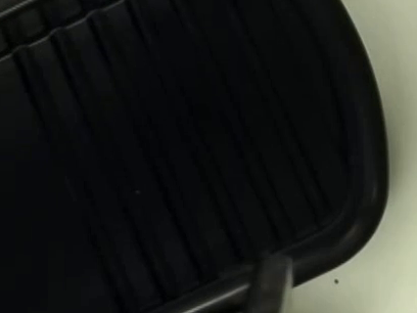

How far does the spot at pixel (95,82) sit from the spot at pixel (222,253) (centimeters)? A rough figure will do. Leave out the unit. 9
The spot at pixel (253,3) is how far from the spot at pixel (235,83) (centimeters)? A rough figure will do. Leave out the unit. 3
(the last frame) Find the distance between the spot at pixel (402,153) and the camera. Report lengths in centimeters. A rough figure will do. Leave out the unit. 30
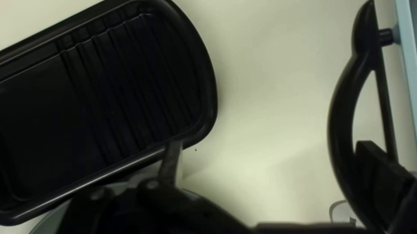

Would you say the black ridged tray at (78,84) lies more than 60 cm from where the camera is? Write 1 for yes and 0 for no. 0
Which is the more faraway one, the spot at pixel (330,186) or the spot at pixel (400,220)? spot at pixel (330,186)
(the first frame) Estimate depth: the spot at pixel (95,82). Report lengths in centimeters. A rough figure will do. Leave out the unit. 33
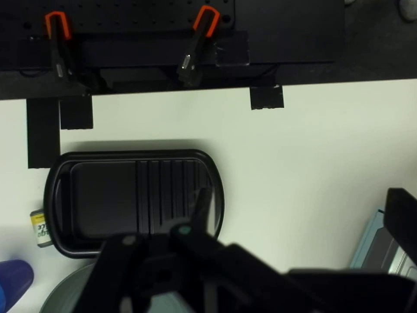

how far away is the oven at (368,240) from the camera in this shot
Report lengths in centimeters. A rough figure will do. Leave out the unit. 43
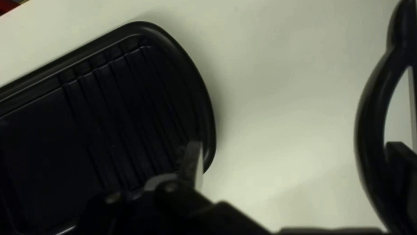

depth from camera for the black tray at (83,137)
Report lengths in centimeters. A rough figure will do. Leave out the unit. 34
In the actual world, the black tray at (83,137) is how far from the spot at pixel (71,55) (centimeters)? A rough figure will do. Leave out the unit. 8
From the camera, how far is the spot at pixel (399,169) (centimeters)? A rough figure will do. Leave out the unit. 14
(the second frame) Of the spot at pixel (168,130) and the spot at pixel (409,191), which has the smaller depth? spot at pixel (409,191)
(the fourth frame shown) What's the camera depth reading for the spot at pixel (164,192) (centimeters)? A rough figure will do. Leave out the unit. 11
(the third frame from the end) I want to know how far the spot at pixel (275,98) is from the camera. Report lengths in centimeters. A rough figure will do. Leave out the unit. 30
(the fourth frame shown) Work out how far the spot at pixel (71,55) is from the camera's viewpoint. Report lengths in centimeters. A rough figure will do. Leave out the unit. 32
